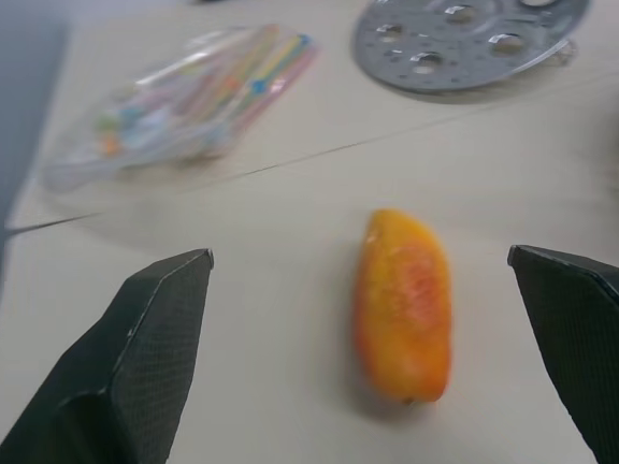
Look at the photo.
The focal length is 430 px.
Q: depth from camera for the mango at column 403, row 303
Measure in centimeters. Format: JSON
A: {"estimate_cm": 22.7}
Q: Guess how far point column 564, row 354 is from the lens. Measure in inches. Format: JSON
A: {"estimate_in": 3.1}
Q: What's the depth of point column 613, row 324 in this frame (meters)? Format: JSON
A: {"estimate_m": 0.066}
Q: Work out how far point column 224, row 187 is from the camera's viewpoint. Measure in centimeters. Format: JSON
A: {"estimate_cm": 36.3}
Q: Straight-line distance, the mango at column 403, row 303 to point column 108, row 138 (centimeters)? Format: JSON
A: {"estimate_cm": 32.7}
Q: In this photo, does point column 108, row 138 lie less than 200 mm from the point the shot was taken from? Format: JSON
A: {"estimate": false}
